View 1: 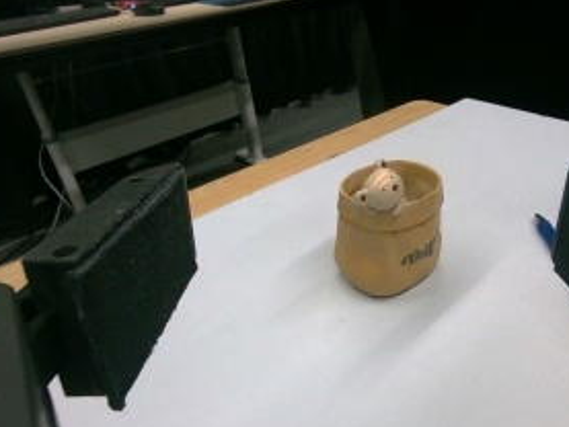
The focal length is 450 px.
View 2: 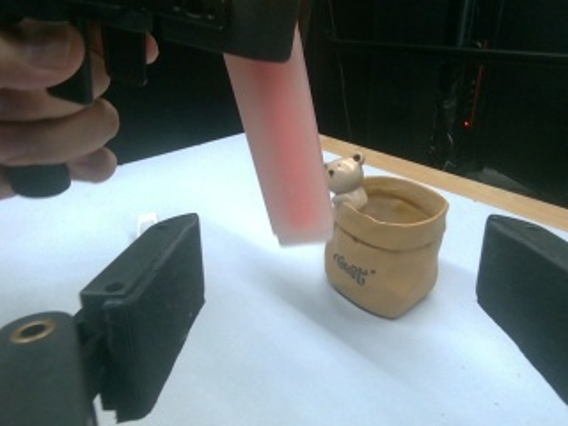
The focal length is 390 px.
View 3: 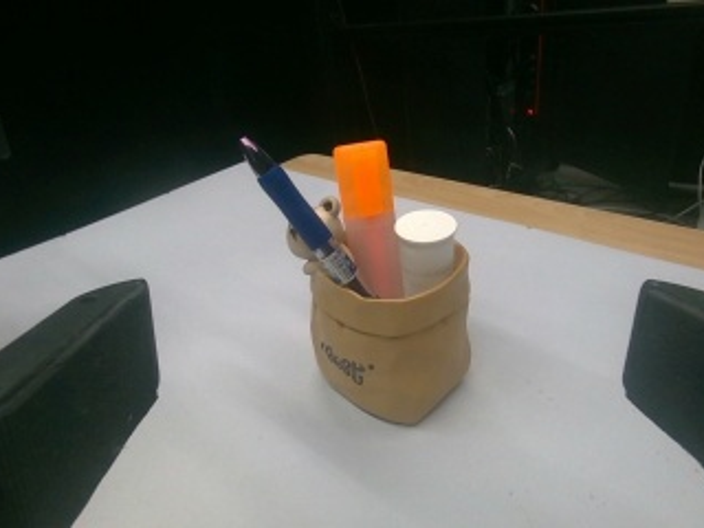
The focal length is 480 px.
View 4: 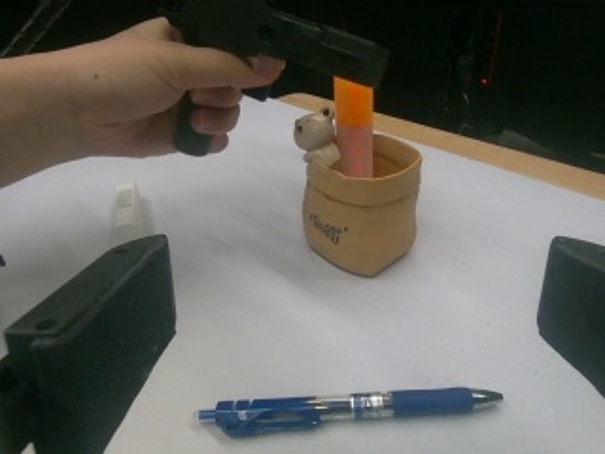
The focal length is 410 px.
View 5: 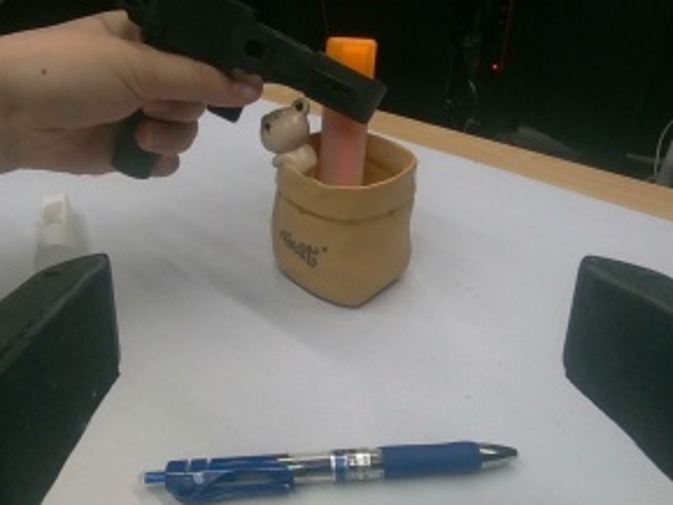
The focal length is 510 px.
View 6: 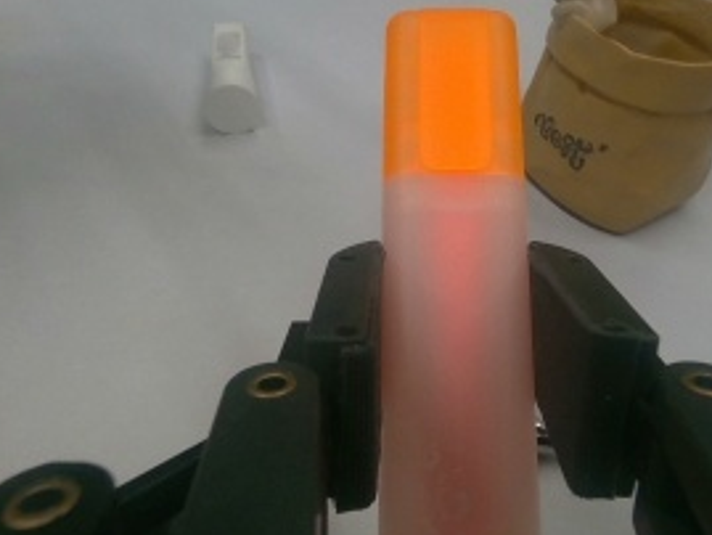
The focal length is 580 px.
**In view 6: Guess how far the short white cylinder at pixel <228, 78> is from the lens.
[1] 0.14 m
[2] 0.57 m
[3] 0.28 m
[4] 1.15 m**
3

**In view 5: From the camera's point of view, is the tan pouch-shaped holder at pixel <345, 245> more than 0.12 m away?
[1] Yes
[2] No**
1

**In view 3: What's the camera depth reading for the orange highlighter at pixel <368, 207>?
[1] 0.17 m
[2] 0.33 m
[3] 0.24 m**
3

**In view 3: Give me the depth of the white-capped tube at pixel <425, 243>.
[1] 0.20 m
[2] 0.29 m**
1

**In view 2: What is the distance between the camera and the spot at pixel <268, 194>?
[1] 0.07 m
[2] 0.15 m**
2

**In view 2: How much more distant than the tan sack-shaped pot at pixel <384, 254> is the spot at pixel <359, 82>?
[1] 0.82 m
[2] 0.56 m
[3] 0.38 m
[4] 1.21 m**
4

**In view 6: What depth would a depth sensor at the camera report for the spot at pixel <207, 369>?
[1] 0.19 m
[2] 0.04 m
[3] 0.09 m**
1

